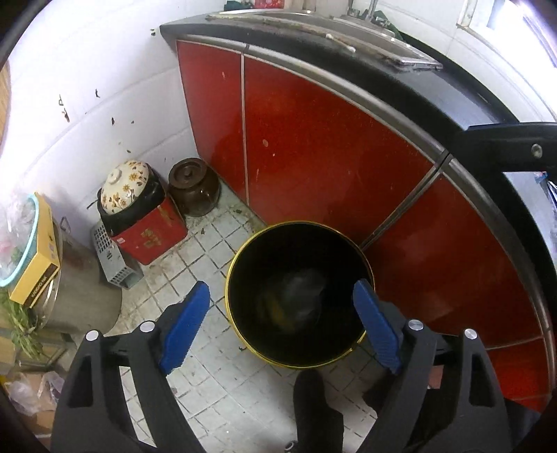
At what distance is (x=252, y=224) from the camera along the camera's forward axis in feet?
3.024

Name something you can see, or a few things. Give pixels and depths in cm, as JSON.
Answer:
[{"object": "bin", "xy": [240, 258], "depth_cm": 33.0}]

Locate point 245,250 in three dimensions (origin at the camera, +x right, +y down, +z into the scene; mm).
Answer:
(-53, 36, 334)

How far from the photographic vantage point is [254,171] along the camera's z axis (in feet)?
1.920

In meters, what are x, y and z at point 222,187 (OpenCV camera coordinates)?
(-0.275, -0.188, 0.995)

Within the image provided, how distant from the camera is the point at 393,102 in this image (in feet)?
0.538

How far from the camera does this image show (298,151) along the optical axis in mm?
387

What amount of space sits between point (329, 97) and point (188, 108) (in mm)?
660

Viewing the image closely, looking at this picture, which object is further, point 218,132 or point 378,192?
point 218,132

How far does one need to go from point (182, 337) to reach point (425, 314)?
1.570ft

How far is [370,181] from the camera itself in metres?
0.296

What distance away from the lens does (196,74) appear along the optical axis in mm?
473

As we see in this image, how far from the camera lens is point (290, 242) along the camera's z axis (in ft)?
1.364

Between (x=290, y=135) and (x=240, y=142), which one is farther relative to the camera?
(x=240, y=142)

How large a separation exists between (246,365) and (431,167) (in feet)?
2.572

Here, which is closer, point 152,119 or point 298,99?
point 298,99

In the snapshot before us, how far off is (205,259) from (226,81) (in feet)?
2.170

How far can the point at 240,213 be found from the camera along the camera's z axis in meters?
0.943
